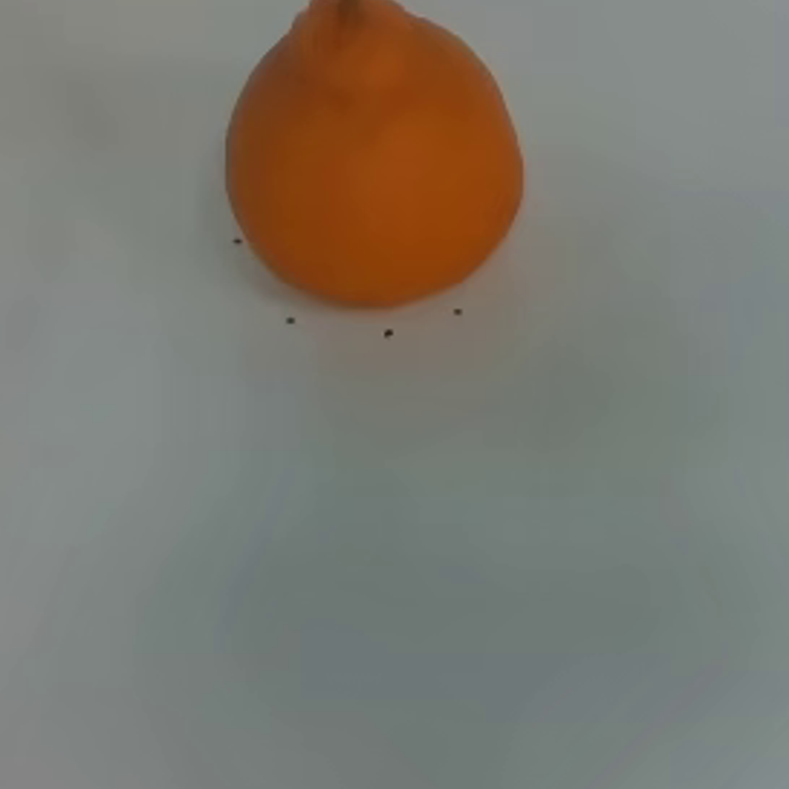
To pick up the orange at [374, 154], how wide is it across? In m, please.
0.082 m
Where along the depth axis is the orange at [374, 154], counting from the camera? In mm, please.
461 mm
